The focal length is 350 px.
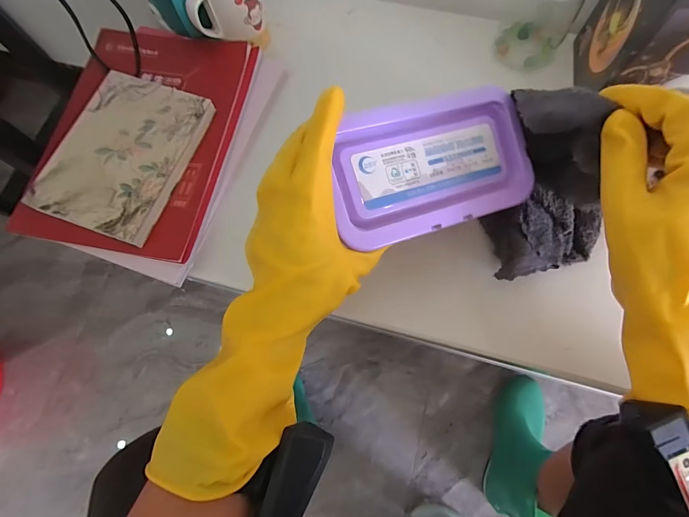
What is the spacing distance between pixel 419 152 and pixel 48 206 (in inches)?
14.96

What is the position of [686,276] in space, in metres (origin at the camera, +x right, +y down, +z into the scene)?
(0.197, 0.011, 0.198)

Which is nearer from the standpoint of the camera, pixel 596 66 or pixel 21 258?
pixel 596 66

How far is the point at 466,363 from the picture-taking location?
0.707 m

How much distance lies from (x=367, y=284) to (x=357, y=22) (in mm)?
359

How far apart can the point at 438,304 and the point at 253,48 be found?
38.4cm

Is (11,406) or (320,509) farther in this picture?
(11,406)

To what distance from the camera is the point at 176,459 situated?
0.713 feet

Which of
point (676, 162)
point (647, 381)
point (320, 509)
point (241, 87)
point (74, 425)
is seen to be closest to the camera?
point (676, 162)

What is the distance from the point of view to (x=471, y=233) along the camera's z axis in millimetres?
389

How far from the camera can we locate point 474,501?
2.110 ft

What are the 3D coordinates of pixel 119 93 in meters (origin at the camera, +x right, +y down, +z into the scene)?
(-0.255, -0.187, 0.413)

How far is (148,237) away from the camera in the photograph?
379 mm

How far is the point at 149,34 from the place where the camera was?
1.553 ft

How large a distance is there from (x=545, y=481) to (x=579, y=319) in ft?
0.838

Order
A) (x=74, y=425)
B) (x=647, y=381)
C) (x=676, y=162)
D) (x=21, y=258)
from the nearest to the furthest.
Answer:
1. (x=676, y=162)
2. (x=647, y=381)
3. (x=74, y=425)
4. (x=21, y=258)

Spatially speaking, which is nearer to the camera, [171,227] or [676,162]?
[676,162]

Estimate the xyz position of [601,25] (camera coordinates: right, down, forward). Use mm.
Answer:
(282, -255, 387)

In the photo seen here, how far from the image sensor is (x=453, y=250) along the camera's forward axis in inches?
15.63

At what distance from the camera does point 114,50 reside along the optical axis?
458 millimetres

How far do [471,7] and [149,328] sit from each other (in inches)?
32.59

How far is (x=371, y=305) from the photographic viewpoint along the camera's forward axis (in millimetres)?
397

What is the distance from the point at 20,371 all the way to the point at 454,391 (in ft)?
2.934
